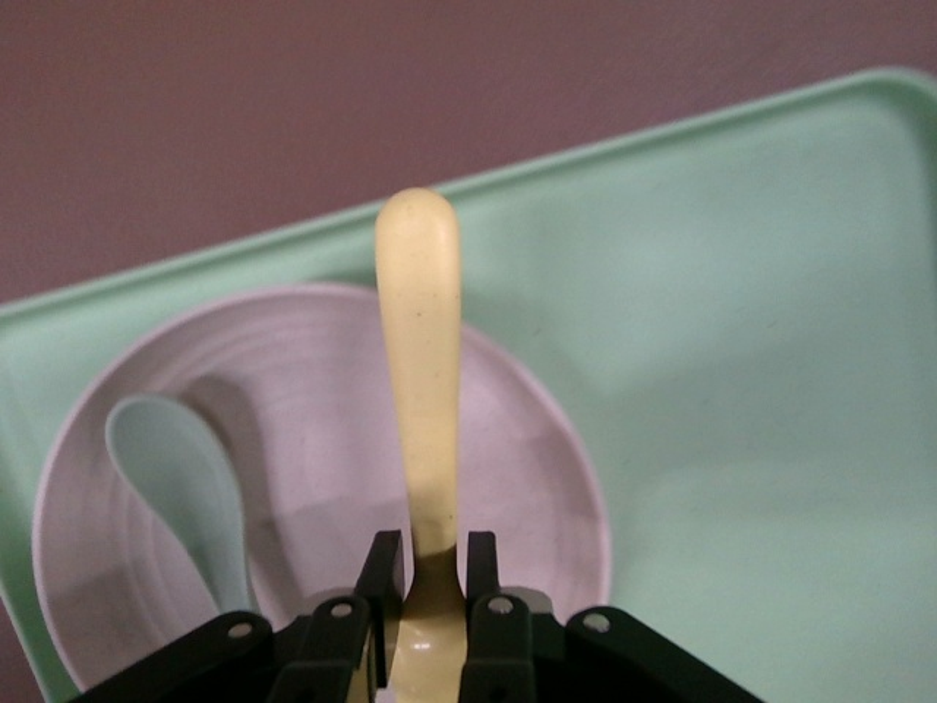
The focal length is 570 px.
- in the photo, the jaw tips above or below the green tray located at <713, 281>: below
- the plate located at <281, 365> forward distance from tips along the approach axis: 4.7 cm
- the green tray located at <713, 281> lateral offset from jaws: right: 9.8 cm
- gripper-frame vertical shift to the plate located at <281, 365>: up: 5.0 cm
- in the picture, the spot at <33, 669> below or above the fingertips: below
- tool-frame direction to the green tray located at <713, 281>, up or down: up
